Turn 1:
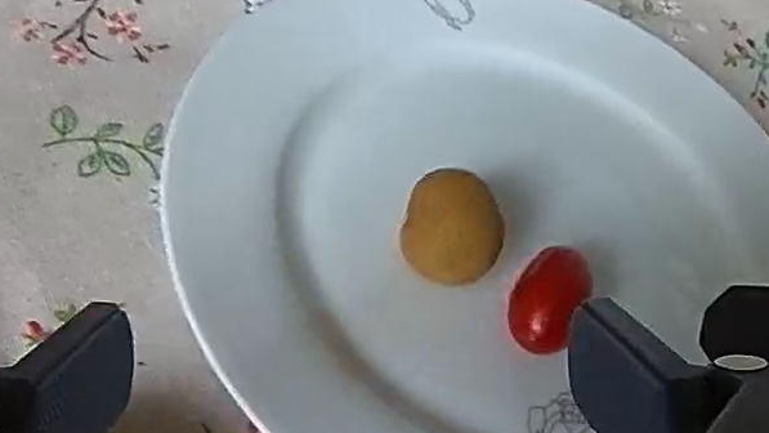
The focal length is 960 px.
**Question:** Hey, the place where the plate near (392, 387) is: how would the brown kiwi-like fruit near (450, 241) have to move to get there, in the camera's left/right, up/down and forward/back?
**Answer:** Left: 1.5 centimeters, down: 3.3 centimeters, back: 1.6 centimeters.

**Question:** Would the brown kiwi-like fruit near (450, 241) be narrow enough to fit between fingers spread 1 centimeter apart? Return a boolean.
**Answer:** False

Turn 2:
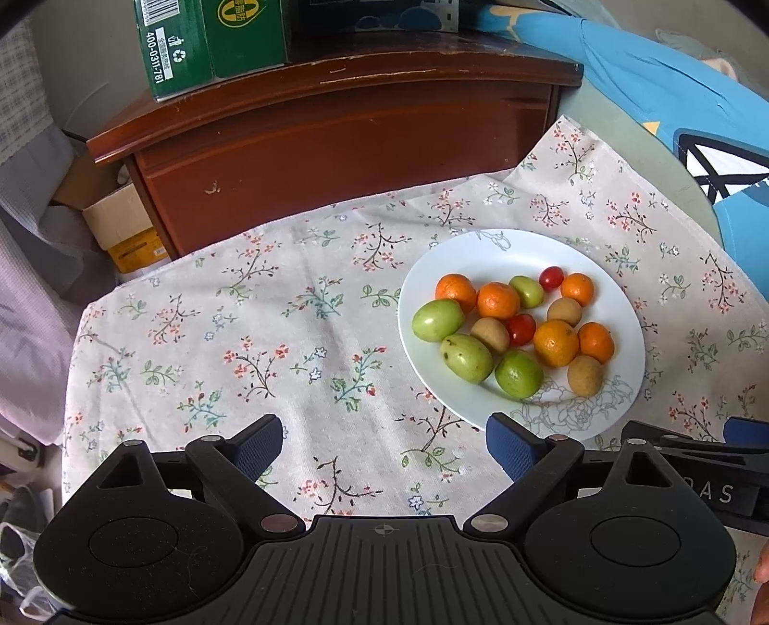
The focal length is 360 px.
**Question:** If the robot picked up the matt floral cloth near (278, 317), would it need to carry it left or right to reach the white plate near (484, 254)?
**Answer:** Right.

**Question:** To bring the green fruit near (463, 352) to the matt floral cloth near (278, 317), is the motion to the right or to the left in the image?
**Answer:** Left.

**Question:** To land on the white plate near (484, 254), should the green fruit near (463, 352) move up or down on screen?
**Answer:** Up.

